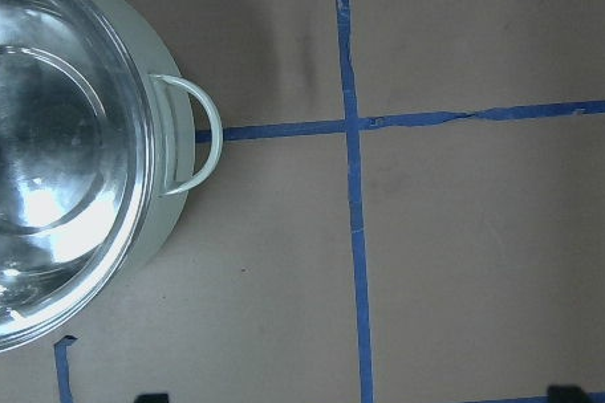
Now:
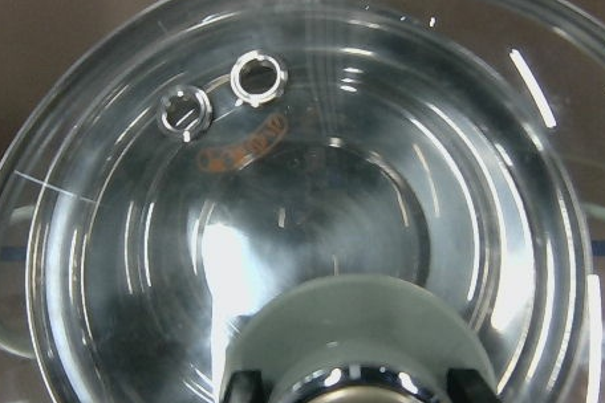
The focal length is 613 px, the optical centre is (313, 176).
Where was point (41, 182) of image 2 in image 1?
out of view
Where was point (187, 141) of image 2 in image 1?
out of view
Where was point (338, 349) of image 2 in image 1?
out of view
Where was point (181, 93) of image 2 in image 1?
out of view
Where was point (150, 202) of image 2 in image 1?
out of view
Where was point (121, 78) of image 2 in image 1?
out of view
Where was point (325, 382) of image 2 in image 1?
out of view
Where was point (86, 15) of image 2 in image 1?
out of view
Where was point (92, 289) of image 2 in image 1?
out of view
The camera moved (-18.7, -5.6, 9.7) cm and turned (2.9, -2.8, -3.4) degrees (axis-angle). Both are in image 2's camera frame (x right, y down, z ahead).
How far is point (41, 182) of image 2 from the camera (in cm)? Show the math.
Match in image 1: out of view, so can't triangulate
Estimated depth: about 21.1 cm
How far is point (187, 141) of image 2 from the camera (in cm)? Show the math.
Match in image 1: out of view, so can't triangulate
Estimated depth: about 24.9 cm
